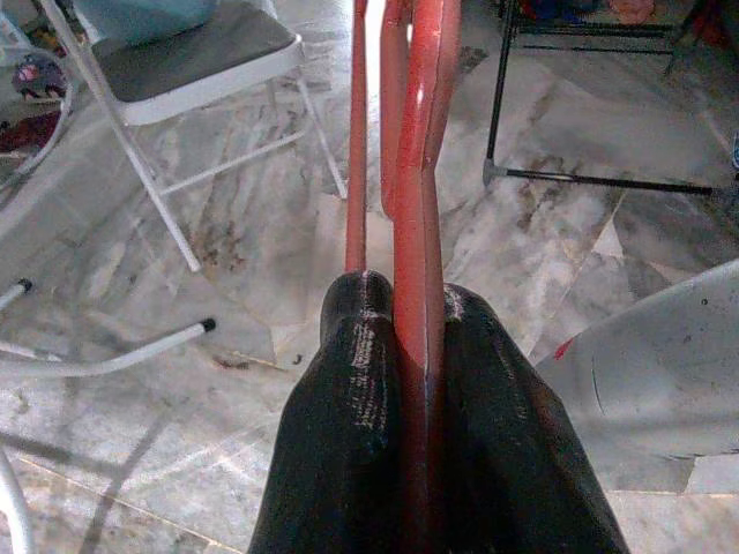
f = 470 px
In this image, the depth of point (515, 192) is roughly 1207 mm.
When point (708, 248) and point (56, 431) are compared by camera distance, the farther is point (708, 248).
The z-distance from the camera to point (582, 192) is 1189 mm.
